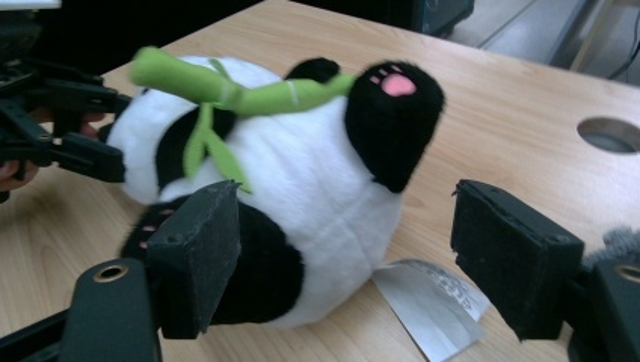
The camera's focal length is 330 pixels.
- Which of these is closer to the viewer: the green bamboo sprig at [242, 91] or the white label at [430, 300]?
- The green bamboo sprig.
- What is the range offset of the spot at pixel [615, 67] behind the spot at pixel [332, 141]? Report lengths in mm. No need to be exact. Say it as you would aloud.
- One thousand one hundred eighty-four millimetres.
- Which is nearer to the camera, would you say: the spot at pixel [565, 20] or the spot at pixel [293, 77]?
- The spot at pixel [293, 77].
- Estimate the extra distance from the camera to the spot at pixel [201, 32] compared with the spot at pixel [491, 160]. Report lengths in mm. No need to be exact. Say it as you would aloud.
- Two hundred fifty millimetres.
